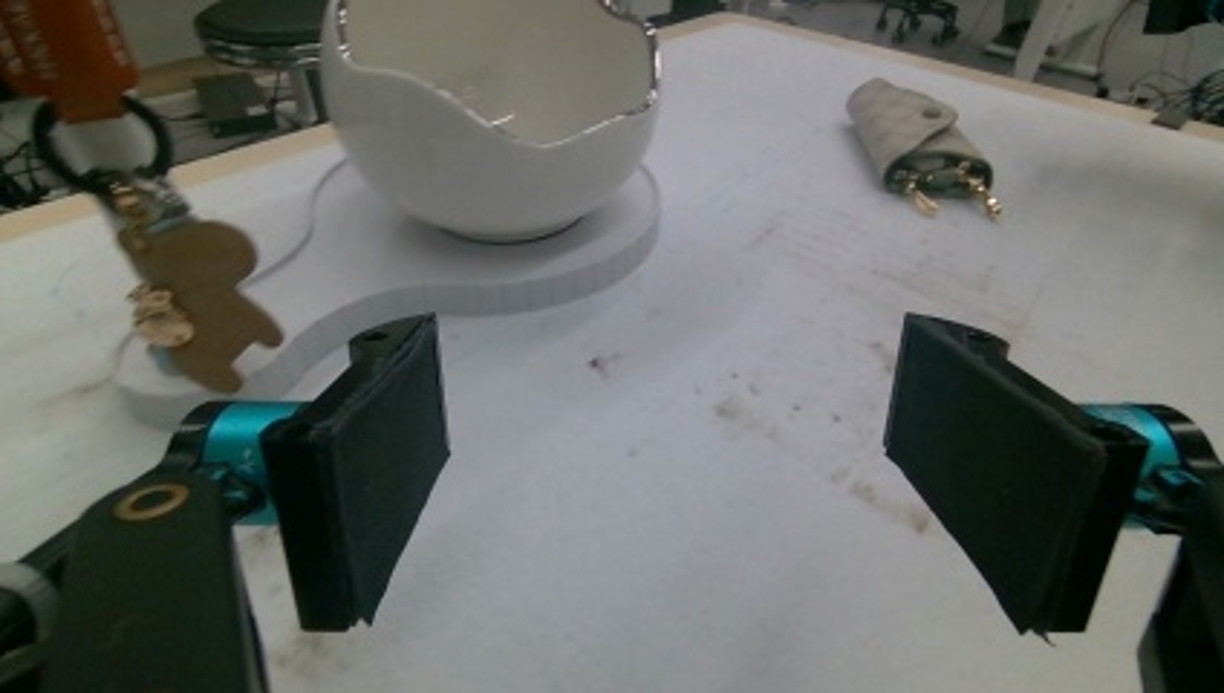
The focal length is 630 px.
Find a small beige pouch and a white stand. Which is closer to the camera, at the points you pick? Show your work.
Small beige pouch: at (928, 160), depth ≈ 35.4 cm
White stand: at (376, 267), depth ≈ 25.6 cm
Comparison: 25.6 < 35.4
Answer: white stand
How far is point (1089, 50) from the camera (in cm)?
203.1
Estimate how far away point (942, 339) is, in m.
0.09
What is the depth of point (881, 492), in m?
0.20
